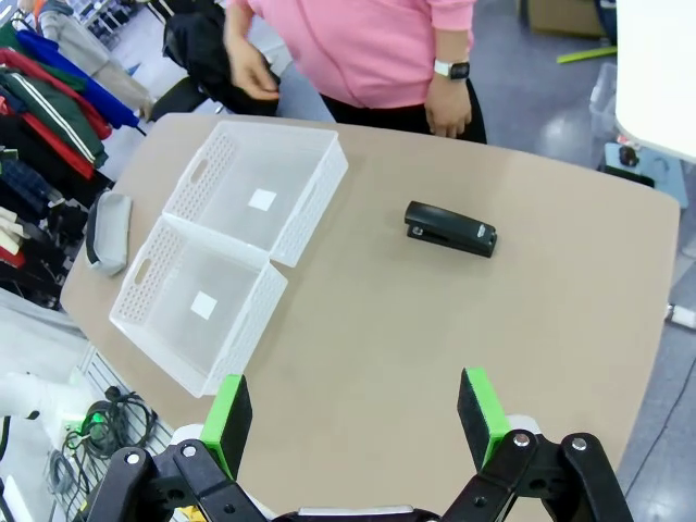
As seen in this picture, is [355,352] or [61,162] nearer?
[355,352]

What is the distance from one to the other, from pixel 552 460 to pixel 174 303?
0.68m

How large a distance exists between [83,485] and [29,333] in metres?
1.27

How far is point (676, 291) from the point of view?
1.08 meters

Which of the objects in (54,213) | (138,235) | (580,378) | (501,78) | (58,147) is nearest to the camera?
(580,378)

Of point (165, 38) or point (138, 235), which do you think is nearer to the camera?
point (138, 235)

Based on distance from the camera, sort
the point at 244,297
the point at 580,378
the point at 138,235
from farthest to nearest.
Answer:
the point at 138,235 > the point at 244,297 > the point at 580,378

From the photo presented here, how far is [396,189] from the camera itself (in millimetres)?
573

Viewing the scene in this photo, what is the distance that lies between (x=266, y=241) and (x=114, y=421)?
0.60 meters

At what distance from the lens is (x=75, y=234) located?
2.67 meters

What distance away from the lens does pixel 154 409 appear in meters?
0.59

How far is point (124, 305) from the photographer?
63.4 cm

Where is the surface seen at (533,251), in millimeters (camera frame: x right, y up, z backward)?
(231, 21, -459)

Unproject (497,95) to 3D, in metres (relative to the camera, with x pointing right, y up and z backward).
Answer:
(0.718, 0.838, -1.691)

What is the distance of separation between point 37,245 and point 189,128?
239.7 cm

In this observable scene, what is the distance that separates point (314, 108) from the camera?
2144mm

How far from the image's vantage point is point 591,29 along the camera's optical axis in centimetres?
154.9

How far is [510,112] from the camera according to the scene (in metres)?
1.63

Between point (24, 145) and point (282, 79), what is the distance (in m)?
1.65

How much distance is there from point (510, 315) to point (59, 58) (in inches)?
85.69

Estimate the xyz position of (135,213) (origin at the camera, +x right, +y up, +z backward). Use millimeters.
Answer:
(-505, 130, -835)

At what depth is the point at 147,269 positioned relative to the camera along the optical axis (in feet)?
2.18
